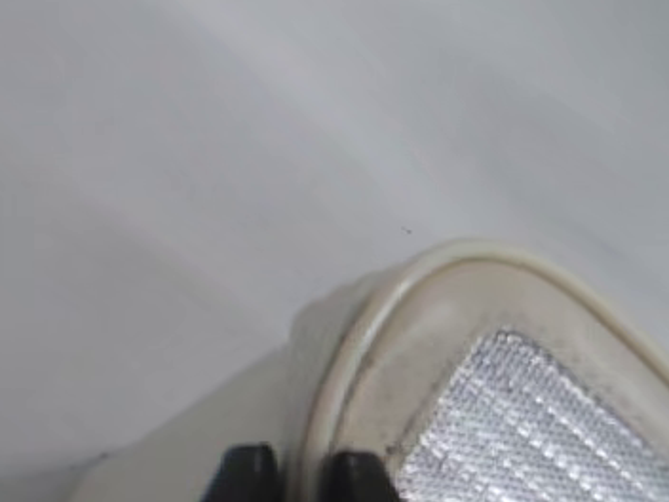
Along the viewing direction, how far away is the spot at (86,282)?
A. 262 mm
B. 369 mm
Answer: A. 262 mm
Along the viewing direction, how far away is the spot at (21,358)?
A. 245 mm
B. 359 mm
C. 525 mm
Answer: A. 245 mm
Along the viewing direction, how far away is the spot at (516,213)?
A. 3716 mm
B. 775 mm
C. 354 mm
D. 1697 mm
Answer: C. 354 mm
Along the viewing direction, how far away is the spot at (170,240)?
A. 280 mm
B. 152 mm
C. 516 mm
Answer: A. 280 mm
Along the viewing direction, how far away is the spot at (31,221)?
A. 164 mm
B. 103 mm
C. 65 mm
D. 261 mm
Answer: D. 261 mm
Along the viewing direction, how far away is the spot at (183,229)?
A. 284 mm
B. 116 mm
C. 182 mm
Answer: A. 284 mm
